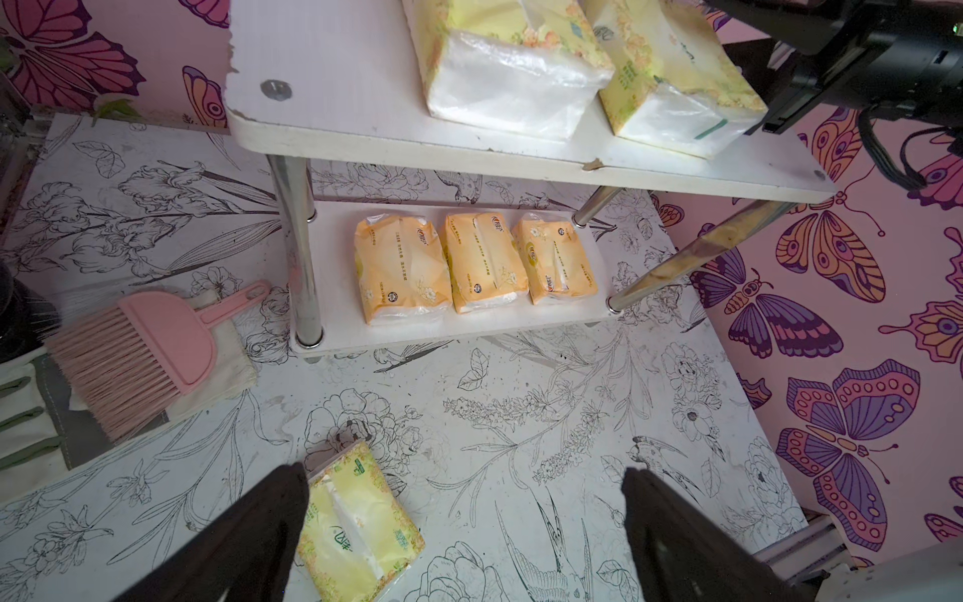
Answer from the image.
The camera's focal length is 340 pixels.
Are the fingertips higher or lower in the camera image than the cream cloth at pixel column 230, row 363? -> lower
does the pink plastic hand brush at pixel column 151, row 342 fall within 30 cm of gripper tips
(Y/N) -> N
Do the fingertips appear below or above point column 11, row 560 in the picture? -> above
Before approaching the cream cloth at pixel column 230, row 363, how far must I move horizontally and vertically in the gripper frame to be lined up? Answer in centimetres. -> left 27.3, down 15.6
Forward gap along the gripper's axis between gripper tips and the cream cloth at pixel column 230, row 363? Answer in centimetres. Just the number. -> 25.5
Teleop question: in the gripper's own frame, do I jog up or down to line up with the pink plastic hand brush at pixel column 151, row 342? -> down
